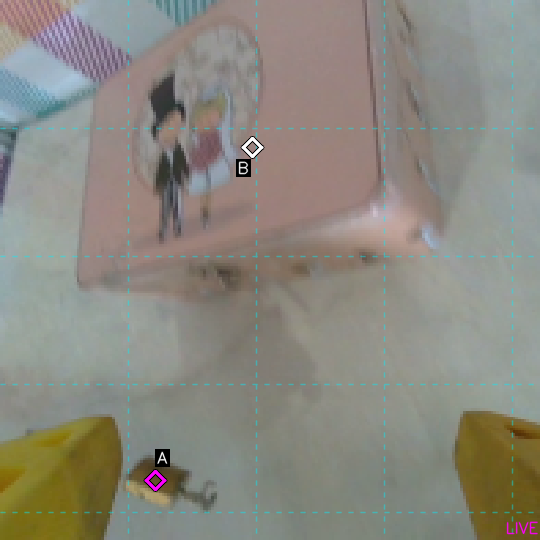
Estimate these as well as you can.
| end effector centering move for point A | 6.4 centimetres to the left and 11.8 centimetres down |
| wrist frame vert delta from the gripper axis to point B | 2.6 centimetres up |
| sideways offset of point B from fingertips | 1.7 centimetres to the left |
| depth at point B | 24.3 centimetres |
